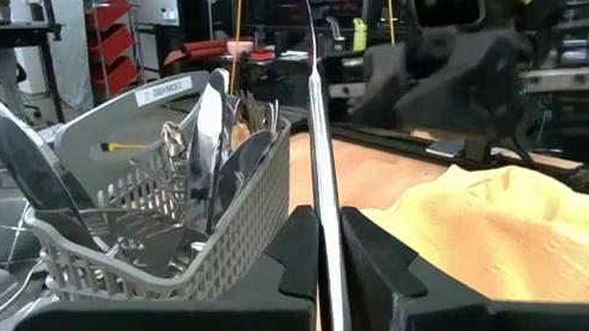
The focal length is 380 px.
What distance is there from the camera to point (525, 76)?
212 millimetres

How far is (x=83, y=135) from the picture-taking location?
243 millimetres

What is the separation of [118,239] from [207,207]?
0.06 metres

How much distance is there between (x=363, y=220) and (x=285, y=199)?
374mm

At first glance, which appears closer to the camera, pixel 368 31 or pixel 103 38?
pixel 368 31

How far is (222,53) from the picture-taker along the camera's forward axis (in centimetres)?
279.9

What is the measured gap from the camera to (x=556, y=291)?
12.95 inches

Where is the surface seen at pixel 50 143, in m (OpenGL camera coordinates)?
(-0.148, 0.013, -0.225)

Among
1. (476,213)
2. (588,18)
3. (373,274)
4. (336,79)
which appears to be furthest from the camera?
(476,213)

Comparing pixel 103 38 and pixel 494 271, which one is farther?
pixel 103 38

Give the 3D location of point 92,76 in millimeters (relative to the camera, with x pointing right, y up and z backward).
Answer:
(-2096, 928, -3869)

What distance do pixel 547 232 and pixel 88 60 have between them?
14.165ft

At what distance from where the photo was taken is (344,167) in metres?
0.69

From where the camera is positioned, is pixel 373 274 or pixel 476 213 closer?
pixel 373 274

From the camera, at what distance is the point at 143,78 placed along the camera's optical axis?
4.37 m

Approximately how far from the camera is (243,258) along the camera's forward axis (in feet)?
1.01

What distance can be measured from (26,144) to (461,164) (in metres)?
0.65

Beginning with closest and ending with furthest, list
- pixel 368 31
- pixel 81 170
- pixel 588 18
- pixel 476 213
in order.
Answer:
pixel 588 18 → pixel 81 170 → pixel 476 213 → pixel 368 31

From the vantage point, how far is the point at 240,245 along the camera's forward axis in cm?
30.1

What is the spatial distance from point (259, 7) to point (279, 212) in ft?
12.11

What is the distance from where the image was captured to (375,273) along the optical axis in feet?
0.22

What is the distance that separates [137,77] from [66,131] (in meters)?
4.38

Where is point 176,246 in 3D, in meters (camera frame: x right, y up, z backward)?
(-0.075, -0.051, -0.240)
